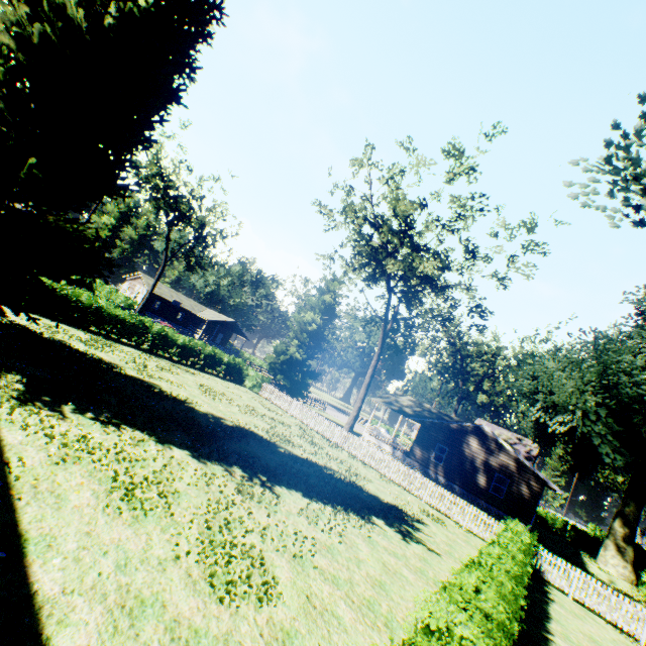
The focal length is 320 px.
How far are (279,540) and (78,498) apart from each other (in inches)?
176

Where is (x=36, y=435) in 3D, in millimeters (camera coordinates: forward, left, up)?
(7340, 6503, -2557)

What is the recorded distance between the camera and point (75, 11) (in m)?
10.5

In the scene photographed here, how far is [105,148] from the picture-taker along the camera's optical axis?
39.2 feet

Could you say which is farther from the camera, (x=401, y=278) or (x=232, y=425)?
(x=401, y=278)

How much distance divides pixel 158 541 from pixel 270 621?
2.42 metres

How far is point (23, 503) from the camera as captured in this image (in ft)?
17.5

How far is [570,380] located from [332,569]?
3286 centimetres

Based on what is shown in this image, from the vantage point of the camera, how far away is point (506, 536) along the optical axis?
497 inches

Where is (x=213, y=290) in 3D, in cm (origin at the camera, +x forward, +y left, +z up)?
(7912, 2683, 804)

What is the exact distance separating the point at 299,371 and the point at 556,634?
2983 centimetres

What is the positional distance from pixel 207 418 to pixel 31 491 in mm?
9627

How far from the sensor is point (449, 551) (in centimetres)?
1349

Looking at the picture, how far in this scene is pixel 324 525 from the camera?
1009 centimetres

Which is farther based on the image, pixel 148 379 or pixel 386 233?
pixel 386 233

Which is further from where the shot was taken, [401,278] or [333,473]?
[401,278]

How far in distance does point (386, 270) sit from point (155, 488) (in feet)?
66.6

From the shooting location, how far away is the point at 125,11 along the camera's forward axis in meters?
11.5

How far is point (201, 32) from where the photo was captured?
14.7 m

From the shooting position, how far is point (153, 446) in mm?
9648

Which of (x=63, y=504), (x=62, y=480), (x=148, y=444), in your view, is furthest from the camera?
(x=148, y=444)

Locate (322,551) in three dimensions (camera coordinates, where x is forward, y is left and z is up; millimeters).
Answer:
(8484, 13, -6005)

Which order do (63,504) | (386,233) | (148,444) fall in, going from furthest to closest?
(386,233) > (148,444) > (63,504)
